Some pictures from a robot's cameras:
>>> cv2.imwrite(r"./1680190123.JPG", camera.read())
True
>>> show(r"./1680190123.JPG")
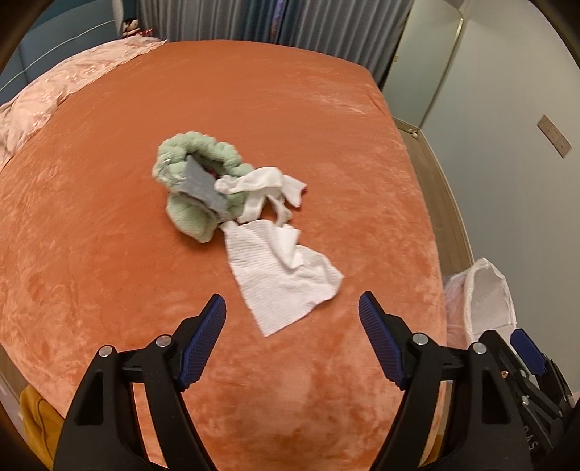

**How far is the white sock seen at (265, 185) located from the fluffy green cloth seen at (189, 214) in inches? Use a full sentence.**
The estimated distance from the fluffy green cloth seen at (189, 214) to the white sock seen at (265, 185) is 4.3 inches.

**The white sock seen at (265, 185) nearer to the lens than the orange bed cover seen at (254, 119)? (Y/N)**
Y

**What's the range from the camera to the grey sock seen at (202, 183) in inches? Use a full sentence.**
Seen from the camera, the grey sock seen at (202, 183) lies at a depth of 9.5 inches.

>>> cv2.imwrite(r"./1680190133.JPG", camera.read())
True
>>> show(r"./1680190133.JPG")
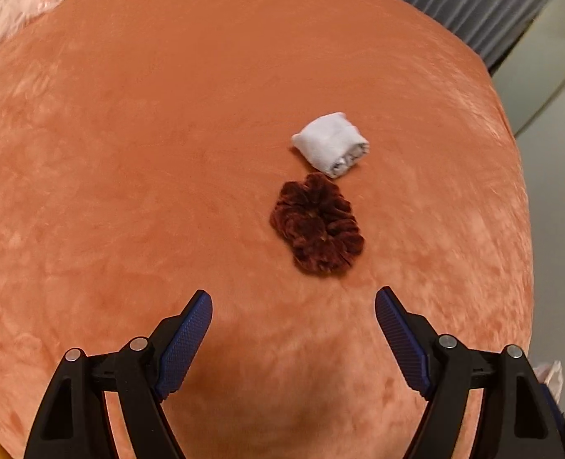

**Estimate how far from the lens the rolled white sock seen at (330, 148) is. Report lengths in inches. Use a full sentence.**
The rolled white sock seen at (330, 148) lies at roughly 8.7 inches from the camera.

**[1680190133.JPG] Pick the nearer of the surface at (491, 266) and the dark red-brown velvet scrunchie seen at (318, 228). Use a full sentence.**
From the camera's viewpoint, the closer of the surface at (491, 266) and the dark red-brown velvet scrunchie seen at (318, 228) is the dark red-brown velvet scrunchie seen at (318, 228).

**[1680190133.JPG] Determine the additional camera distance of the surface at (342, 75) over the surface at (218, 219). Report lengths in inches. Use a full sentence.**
The surface at (342, 75) is farther from the camera than the surface at (218, 219) by 4.5 inches.

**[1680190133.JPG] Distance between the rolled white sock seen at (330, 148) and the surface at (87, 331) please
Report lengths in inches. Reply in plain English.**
Straight-line distance, the rolled white sock seen at (330, 148) to the surface at (87, 331): 10.3 inches.

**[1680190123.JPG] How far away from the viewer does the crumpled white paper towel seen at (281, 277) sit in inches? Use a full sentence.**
Seen from the camera, the crumpled white paper towel seen at (281, 277) lies at a depth of 11.0 inches.

